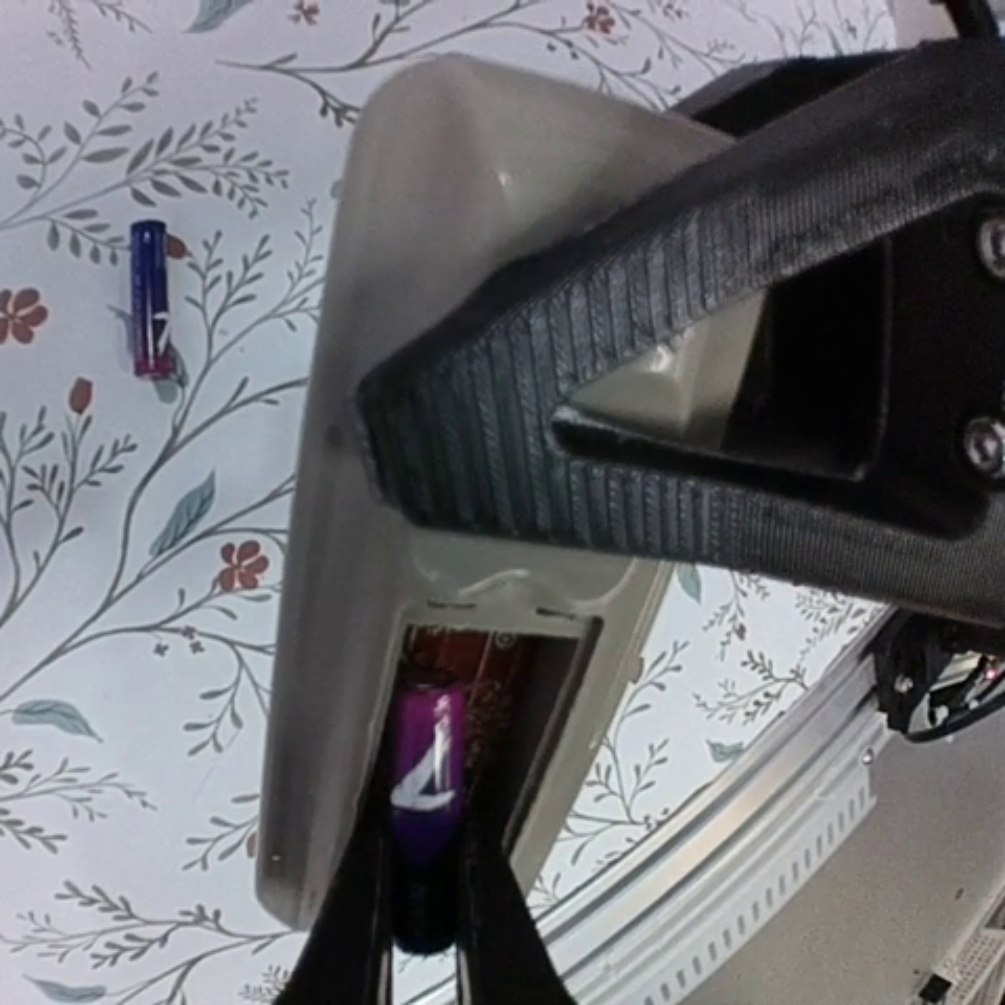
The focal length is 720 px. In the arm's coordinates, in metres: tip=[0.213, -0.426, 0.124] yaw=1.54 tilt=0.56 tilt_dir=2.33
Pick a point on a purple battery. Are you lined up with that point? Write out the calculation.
Purple battery: pixel (428, 775)
Where the gripper would land: (423, 861)
Offset right in the image ≈ -0.003 m
Offset up in the image ≈ 0.018 m
Image right, in the arm's axes = (cos(yaw), sin(yaw)) = (cos(1.54), sin(1.54)) = (0.031, 1.000)
Image up, in the arm's axes = (-sin(yaw), cos(yaw)) = (-1.000, 0.031)
Move = offset right × image right + offset up × image up = -0.003 × (0.031, 1.000) + 0.018 × (-1.000, 0.031) = (-0.018, -0.002) m
New position = tip + move = (0.213, -0.426) + (-0.018, -0.002) = (0.195, -0.428) m
Distance to move = √((-0.018)² + (-0.002)²) = 0.018 m
Lined up (within 0.02 m)? 0.018 < 0.02, so yes
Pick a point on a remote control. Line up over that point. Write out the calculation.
Remote control: pixel (449, 231)
Where the gripper would land: (423, 861)
Offset right in the image ≈ -0.008 m (measured parallel to the ground, though from here the point appears right of the landing spot)
Offset up in the image ≈ 0.078 m
Image right, in the arm's axes = (cos(yaw), sin(yaw)) = (cos(1.54), sin(1.54)) = (0.031, 1.000)
Image up, in the arm's axes = (-sin(yaw), cos(yaw)) = (-1.000, 0.031)
Move = offset right × image right + offset up × image up = -0.008 × (0.031, 1.000) + 0.078 × (-1.000, 0.031) = (-0.078, -0.006) m
New position = tip + move = (0.213, -0.426) + (-0.078, -0.006) = (0.135, -0.432) m
Distance to move = √((-0.078)² + (-0.006)²) = 0.078 m
Already lined up (within 0.02 m)? 0.078 ≥ 0.02, so no
